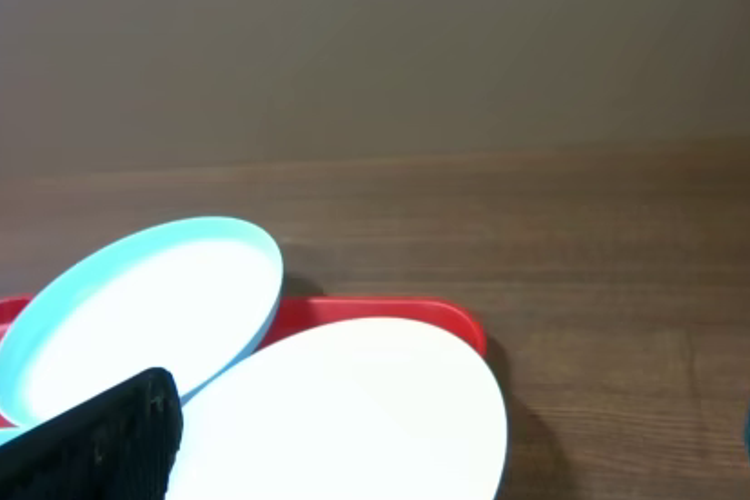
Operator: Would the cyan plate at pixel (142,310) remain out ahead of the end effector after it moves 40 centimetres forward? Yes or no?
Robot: no
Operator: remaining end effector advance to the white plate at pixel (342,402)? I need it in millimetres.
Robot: about 166 millimetres
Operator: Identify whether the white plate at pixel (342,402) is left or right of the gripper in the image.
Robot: left
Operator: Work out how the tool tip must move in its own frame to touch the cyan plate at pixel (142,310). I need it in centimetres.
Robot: left by 23.0 centimetres, then down by 18.5 centimetres, then forward by 26.8 centimetres
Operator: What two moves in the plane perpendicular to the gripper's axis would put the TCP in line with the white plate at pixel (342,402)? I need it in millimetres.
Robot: left by 66 millimetres, then down by 168 millimetres
